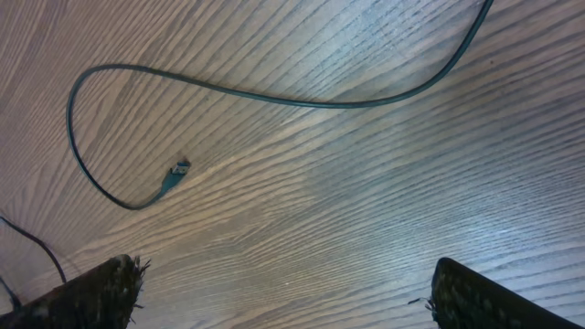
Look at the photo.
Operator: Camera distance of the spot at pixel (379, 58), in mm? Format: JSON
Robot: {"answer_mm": 197}
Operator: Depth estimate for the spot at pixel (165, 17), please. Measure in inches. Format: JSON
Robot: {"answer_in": 9.6}
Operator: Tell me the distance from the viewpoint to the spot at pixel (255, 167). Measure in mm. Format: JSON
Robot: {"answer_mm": 267}
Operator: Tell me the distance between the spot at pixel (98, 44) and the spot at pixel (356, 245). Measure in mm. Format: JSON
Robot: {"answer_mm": 306}
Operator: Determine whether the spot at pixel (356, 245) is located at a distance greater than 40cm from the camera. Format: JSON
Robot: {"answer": false}
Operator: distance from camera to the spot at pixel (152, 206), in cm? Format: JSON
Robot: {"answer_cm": 34.1}
